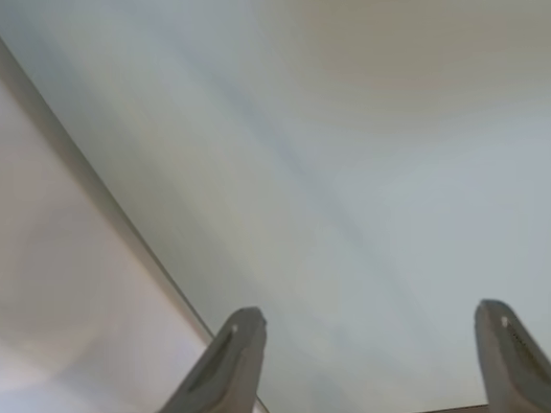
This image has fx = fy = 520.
farther from camera (the surface at (176, 144) vs the surface at (143, 21))	the surface at (176, 144)
the surface at (446, 84) observed depth	20.0 cm
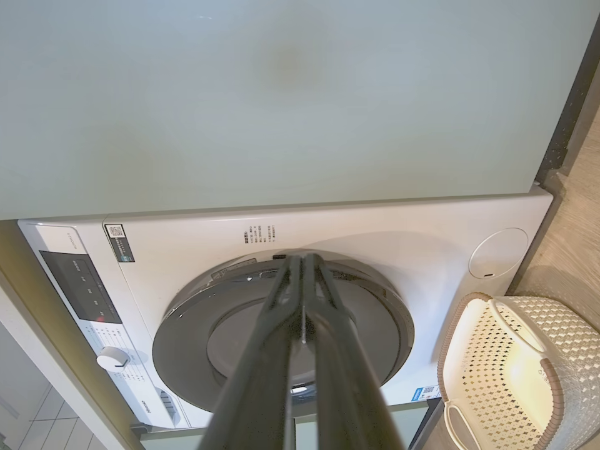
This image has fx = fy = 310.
farther from camera (the surface at (108, 379) vs the surface at (262, 269))	the surface at (108, 379)
the surface at (54, 320) observed depth	51.9 cm
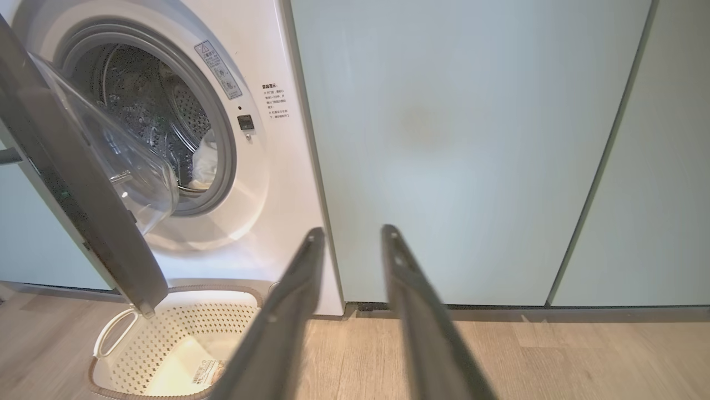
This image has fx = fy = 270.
farther from camera (the surface at (331, 126) vs the surface at (469, 243))	the surface at (469, 243)
the surface at (257, 36) observed depth	34.5 cm
